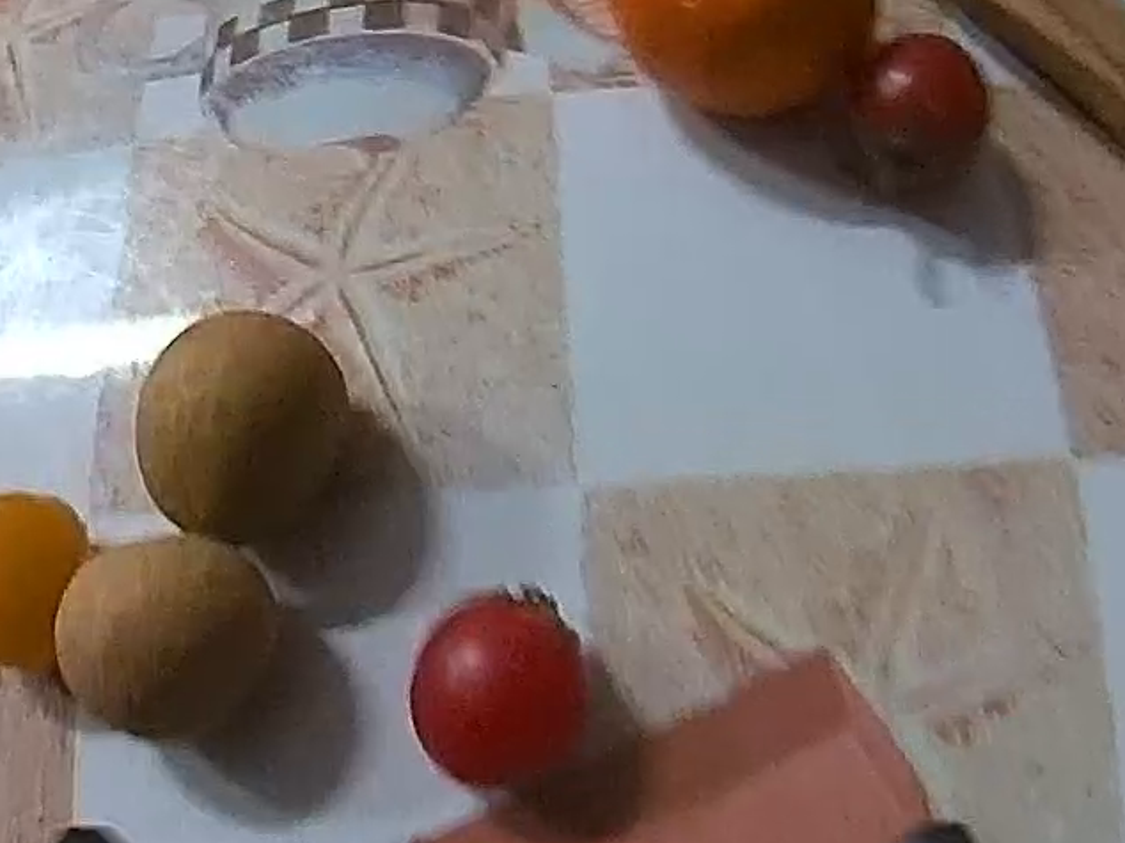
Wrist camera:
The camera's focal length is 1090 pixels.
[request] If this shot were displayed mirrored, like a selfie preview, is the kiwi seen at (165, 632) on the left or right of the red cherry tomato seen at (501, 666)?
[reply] Right
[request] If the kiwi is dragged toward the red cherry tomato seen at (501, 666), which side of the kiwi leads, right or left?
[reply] Right
